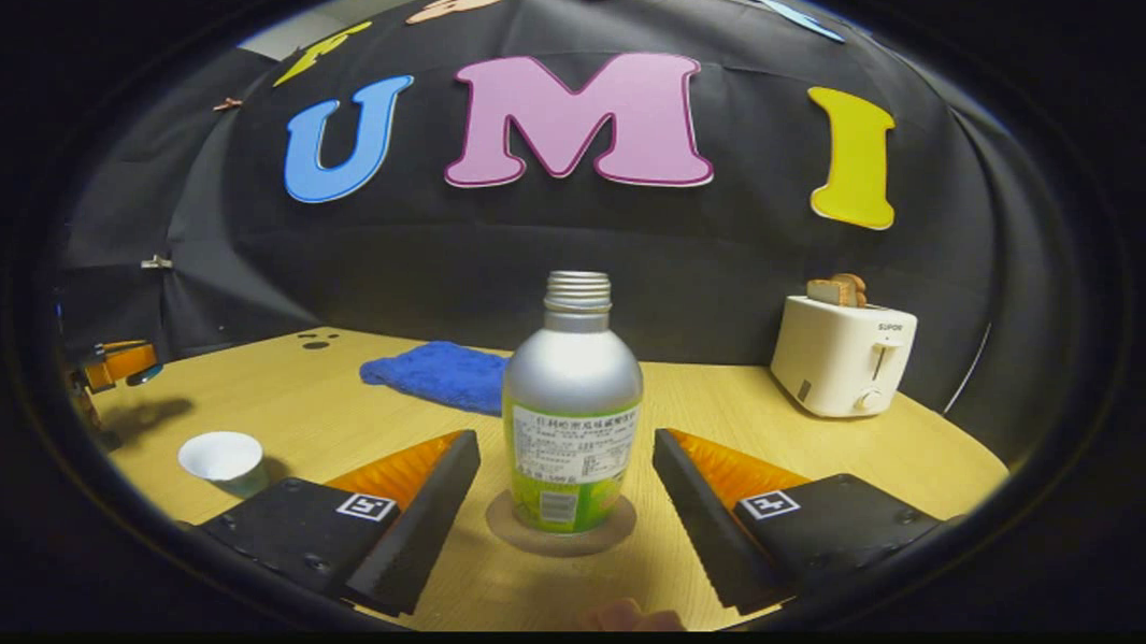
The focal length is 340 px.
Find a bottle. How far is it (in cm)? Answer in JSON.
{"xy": [572, 405], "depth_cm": 13.1}
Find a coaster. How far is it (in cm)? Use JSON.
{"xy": [563, 544], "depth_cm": 17.0}
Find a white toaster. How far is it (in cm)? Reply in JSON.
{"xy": [841, 353], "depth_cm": 28.8}
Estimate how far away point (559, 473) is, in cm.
14.3
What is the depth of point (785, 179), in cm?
38.3
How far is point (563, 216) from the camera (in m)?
0.466
